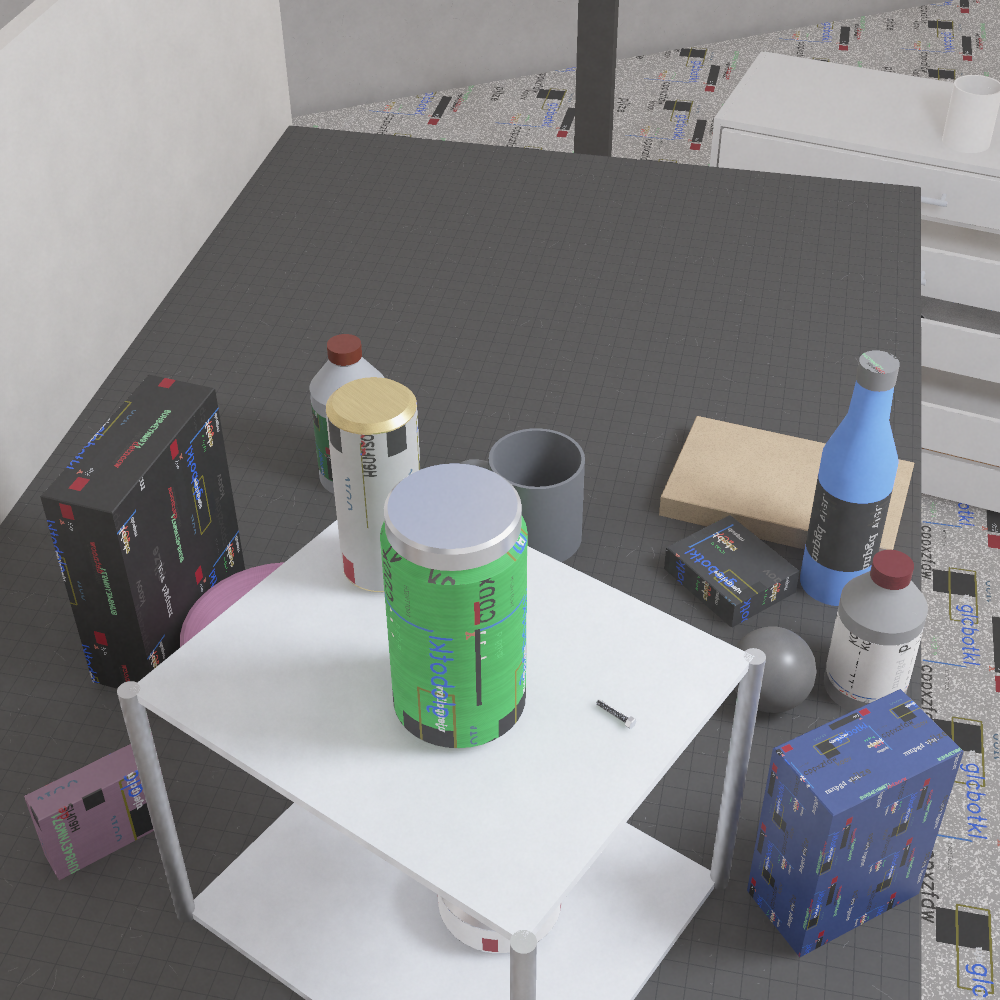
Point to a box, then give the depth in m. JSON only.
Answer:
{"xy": [144, 526], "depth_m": 1.067}

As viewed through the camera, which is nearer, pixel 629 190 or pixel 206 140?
pixel 206 140

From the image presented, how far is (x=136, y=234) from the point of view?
4.923 ft

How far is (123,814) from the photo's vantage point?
1022 millimetres

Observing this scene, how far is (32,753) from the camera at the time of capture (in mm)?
1107

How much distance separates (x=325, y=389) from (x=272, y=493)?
12.8 cm

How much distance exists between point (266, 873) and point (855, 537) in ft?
1.744

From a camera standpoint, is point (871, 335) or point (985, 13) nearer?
point (871, 335)

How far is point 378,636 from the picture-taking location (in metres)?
0.880

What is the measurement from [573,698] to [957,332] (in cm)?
191.4

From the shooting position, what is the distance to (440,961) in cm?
96.2

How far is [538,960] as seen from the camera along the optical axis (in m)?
0.963

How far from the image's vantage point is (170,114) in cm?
154.2

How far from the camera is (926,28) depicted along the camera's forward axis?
4.321 metres

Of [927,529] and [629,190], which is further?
[927,529]

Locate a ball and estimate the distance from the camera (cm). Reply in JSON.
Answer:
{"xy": [782, 668], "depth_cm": 109.0}

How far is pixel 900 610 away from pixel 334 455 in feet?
1.524

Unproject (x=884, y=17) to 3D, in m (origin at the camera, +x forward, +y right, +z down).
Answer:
(4.385, 1.167, -1.465)

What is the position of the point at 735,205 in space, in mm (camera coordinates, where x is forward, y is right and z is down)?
(1737, 283, -354)
